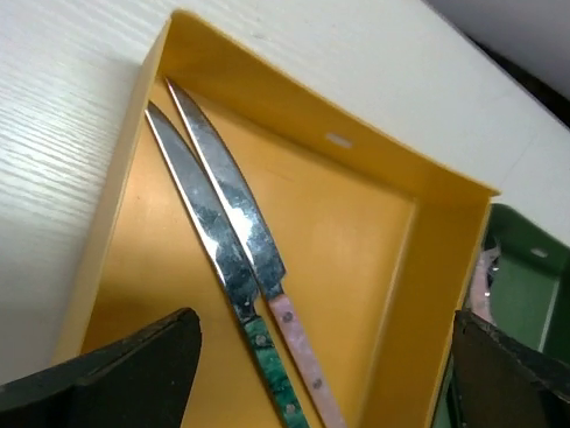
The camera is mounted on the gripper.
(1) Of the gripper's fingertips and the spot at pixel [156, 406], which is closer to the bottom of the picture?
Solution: The spot at pixel [156, 406].
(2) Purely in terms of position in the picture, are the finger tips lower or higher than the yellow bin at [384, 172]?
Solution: Lower.
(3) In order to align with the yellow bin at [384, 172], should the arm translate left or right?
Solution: Right.
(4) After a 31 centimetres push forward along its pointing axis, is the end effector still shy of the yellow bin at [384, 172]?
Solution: Nope.
